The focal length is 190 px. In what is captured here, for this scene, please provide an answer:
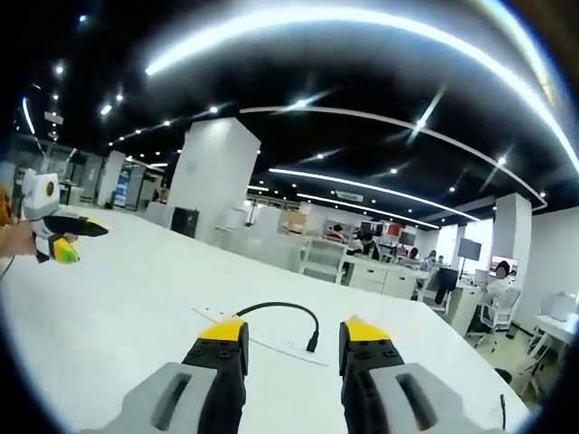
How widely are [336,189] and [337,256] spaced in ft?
10.594

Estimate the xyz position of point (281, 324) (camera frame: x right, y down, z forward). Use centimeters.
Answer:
(-2.3, 21.8, 40.1)

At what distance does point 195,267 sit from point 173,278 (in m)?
0.166

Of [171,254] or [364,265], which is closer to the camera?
[171,254]

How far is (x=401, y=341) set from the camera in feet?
1.221

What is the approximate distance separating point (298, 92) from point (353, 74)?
3.057ft

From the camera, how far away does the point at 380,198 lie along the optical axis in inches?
197.73

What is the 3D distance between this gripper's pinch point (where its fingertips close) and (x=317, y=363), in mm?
232

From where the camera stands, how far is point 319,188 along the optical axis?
5.117 meters

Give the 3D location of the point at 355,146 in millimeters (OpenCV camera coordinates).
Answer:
(1298, -1706, 3542)

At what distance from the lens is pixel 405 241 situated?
178.31 inches

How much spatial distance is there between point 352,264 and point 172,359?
86.65 inches

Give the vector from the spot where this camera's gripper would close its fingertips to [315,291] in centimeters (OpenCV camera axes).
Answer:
(7.7, 18.4, 57.4)

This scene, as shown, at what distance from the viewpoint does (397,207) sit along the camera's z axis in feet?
16.667

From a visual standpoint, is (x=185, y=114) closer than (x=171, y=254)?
No

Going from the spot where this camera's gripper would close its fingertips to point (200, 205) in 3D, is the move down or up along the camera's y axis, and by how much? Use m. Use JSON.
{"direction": "up", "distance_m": 0.406}

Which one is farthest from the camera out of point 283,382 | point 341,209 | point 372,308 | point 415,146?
point 341,209

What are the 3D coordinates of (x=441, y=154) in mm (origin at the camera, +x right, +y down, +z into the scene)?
(2857, -1426, 2618)

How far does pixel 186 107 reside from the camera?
2.828 meters

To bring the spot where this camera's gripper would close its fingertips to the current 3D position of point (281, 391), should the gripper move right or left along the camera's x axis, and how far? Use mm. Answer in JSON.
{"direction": "left", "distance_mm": 25}

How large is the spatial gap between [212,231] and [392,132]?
137.74 inches

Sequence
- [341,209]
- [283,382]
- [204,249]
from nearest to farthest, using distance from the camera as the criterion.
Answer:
[283,382]
[204,249]
[341,209]

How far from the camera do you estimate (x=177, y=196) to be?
2785 mm

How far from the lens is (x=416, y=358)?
0.936 feet

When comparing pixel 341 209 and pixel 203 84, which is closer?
pixel 203 84

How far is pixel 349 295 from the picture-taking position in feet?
2.428

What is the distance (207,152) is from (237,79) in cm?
127.9
